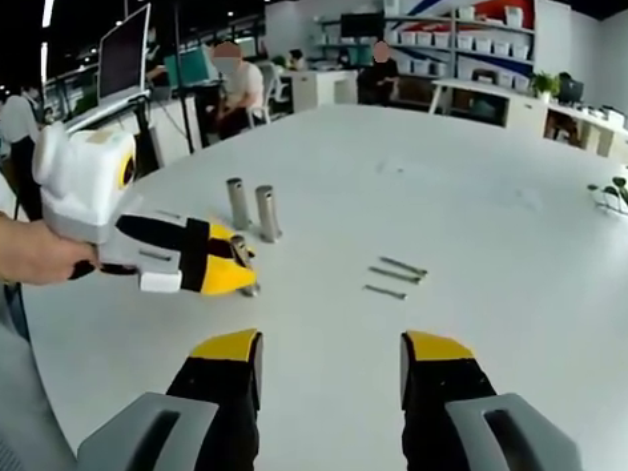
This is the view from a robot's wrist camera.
Prompt: Depth to the surface at x=466, y=115, please. (in cm)
Response: 371.5

Prompt: Tell me the distance between the camera and the surface at x=79, y=170. (in cm)
Response: 12.7

Prompt: camera-to-surface at x=262, y=37 minus camera-to-surface at x=278, y=149? (in cm)
Response: 454.6

Prompt: How far away from the viewer does the surface at x=394, y=297 sit? (in cm)
Response: 25.0

